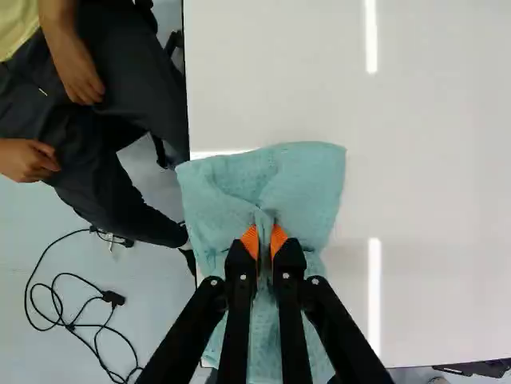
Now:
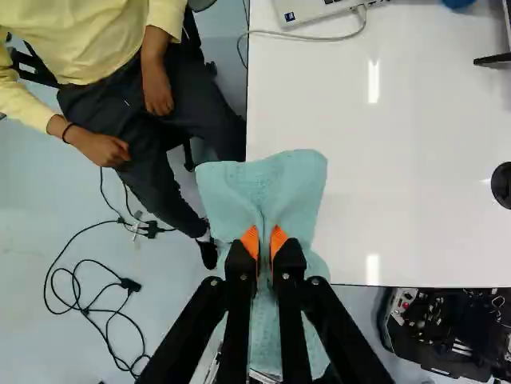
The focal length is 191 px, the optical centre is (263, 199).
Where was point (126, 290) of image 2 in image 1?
[110, 303]
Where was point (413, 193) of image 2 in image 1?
[477, 219]
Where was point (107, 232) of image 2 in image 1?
[80, 242]
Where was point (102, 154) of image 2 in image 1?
[17, 167]
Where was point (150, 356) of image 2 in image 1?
[143, 367]
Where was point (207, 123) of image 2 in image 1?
[154, 111]
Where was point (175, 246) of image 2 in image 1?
[157, 255]
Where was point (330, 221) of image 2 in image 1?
[339, 274]
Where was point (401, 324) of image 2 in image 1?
hidden
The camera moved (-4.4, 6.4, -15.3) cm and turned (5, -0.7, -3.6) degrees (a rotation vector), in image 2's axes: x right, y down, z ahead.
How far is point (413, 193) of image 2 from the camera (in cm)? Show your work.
Same point in image 1: (477, 219)
Lens distortion: too large to triangulate
Depth ≈ 34.5 cm
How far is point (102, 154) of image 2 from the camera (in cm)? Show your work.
Same point in image 1: (17, 167)
Lens distortion: too large to triangulate
Depth ≈ 53.3 cm
